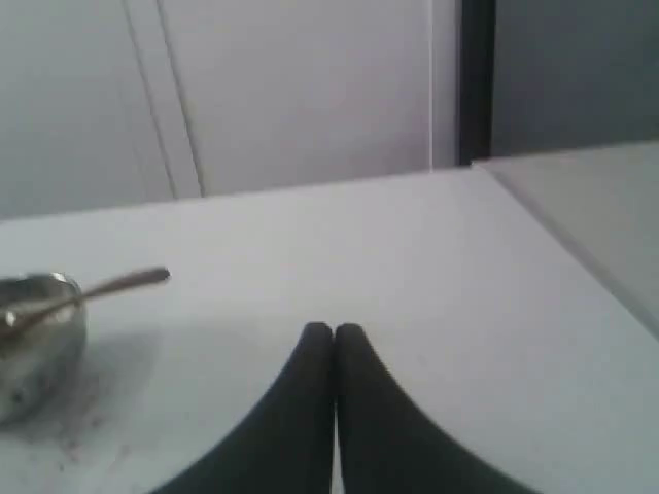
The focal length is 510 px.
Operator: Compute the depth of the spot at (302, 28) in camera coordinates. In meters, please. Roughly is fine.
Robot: 0.92
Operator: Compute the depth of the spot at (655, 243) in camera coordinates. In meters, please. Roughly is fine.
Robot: 0.55
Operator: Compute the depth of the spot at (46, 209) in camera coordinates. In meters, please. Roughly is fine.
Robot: 1.00
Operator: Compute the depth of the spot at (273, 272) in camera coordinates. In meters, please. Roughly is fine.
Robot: 0.57
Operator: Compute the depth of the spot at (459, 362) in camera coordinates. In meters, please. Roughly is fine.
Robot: 0.41
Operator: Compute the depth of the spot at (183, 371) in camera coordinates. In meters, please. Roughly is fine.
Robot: 0.43
